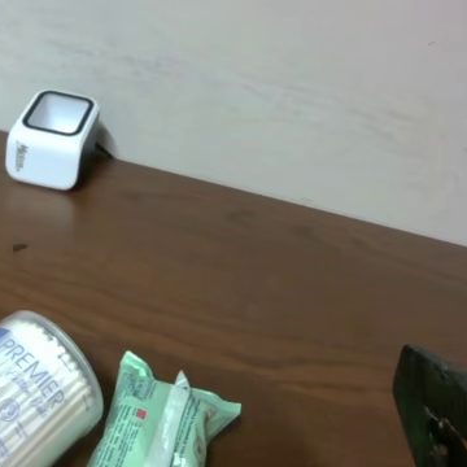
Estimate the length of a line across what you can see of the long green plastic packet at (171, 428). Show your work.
Physical span ≈ 5.8 cm
Opposite edges: (111, 409), (209, 440)
Span in pixels = √((209 − 111)² + (440 − 409)²) = 103 px
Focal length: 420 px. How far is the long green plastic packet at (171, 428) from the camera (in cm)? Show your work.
Depth = focal length × physical span / span in pixels = 420 × 5.8 / 103 = 23.7 cm
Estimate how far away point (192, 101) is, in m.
0.565
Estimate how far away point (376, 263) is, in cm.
50.8
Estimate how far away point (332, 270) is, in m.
0.476
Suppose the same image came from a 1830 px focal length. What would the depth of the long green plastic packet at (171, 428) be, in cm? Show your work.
Depth = focal length × physical span / span in pixels = 1830 × 5.8 / 103 = 103.0 cm
